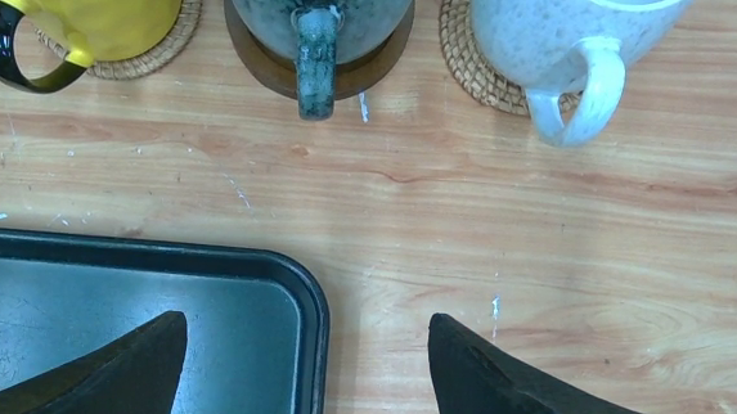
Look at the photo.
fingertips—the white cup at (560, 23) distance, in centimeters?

~17.5 centimeters

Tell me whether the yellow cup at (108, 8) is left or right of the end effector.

left

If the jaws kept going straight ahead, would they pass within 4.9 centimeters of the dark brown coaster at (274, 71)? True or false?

true

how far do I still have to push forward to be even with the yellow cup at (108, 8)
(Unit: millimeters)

~156 millimeters

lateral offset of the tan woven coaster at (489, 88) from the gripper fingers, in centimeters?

10.1 centimeters right

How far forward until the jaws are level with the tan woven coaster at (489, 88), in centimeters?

~18.2 centimeters

